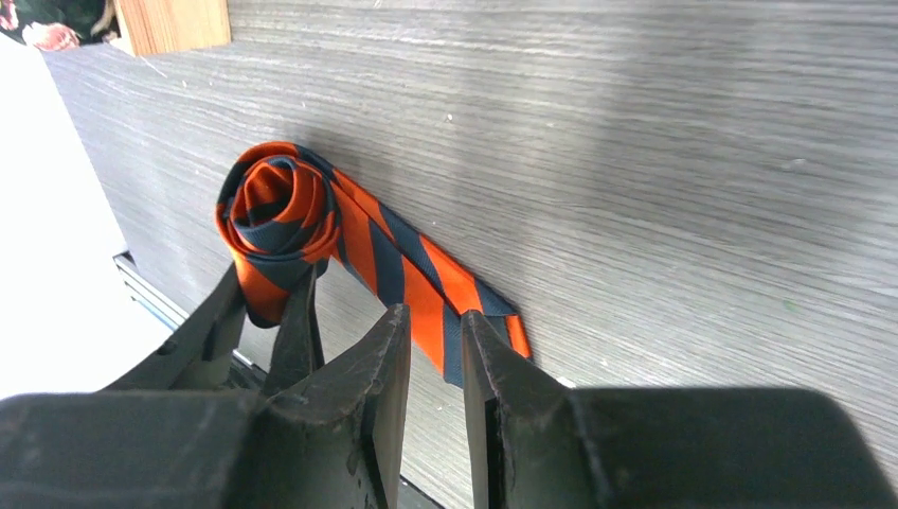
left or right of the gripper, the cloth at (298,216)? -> I'm going with left.
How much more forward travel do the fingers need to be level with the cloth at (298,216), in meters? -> About 0.072 m.
